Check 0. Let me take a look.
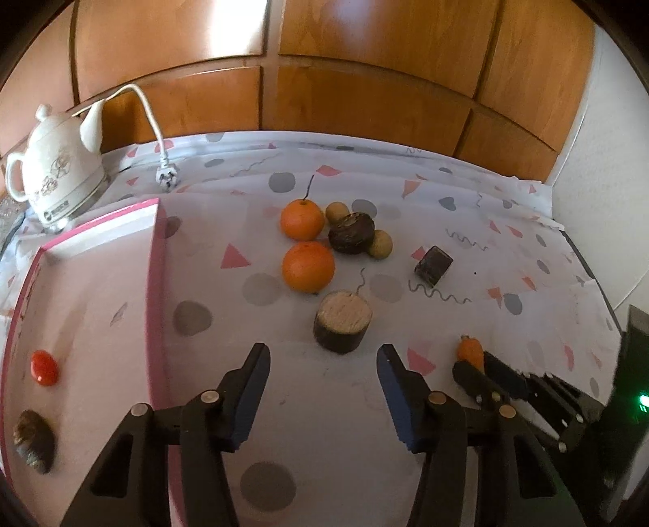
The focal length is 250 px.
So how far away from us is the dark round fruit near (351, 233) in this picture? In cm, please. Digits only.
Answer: 21.2
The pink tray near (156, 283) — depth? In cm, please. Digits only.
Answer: 15.4
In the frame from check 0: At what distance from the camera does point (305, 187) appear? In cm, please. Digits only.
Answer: 27.4
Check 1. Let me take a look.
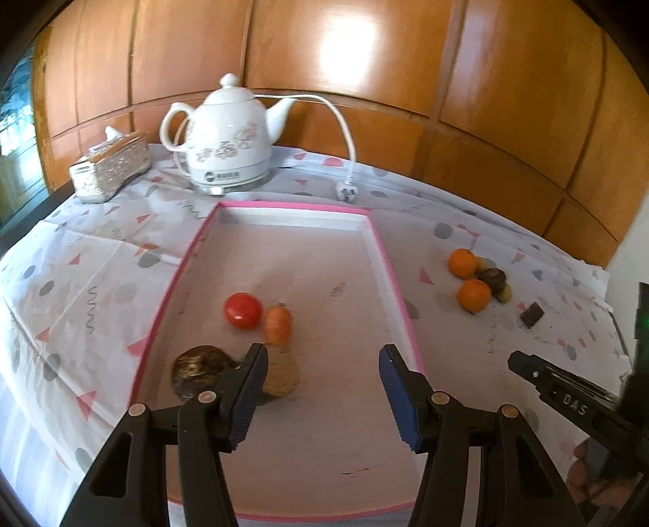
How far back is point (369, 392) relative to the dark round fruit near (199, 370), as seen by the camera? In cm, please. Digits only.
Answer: 3.5
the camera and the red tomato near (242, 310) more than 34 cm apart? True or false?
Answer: False
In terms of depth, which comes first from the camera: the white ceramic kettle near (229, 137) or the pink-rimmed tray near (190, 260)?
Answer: pink-rimmed tray
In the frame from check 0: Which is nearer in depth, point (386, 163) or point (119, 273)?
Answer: point (119, 273)
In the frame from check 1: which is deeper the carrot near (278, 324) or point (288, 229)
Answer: point (288, 229)
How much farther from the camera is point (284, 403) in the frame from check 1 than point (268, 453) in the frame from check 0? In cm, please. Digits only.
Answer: 4.0
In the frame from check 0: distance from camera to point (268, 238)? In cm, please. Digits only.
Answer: 22.3
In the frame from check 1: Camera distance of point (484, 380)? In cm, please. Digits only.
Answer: 18.5
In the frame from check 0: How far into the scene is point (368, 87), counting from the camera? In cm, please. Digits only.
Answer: 31.5
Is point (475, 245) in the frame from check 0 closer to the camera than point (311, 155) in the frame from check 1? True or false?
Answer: True
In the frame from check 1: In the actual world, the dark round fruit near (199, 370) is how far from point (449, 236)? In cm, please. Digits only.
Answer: 36.6
